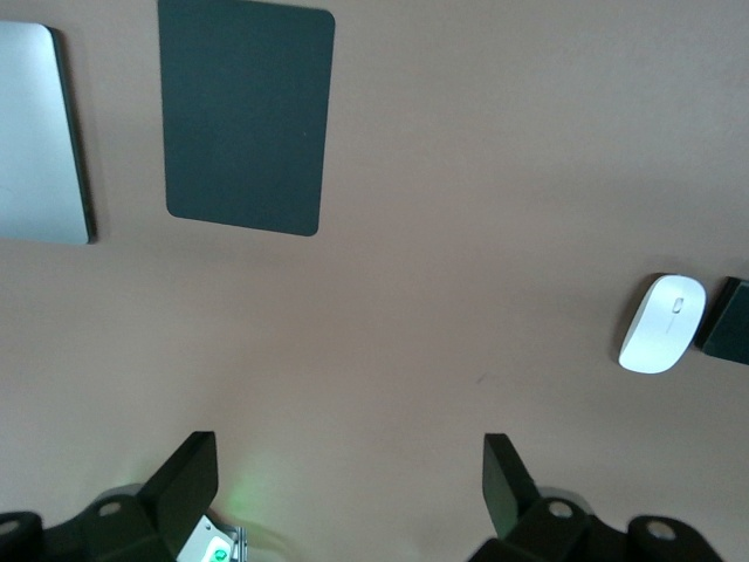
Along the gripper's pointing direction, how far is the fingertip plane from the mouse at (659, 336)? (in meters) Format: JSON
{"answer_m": 0.292}
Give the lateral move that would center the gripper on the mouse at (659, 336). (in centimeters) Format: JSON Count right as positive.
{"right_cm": 29.5}
